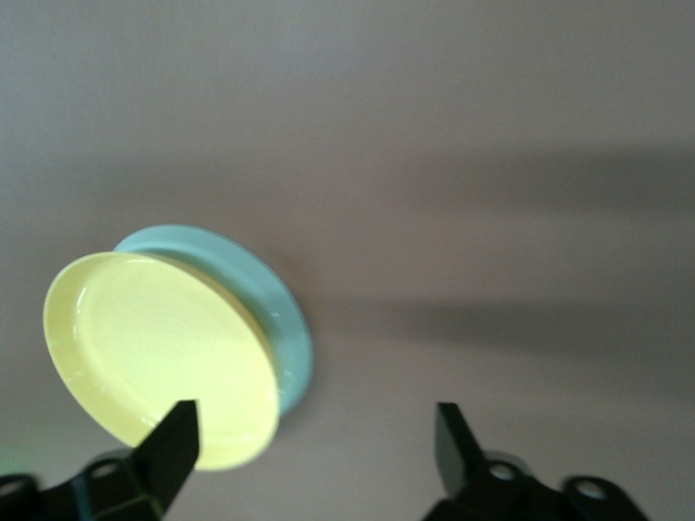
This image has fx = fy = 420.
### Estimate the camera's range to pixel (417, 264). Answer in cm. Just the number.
26.4

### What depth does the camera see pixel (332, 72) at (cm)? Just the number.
23.0

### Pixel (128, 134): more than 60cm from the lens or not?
no

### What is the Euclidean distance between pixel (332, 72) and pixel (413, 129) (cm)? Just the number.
5.4

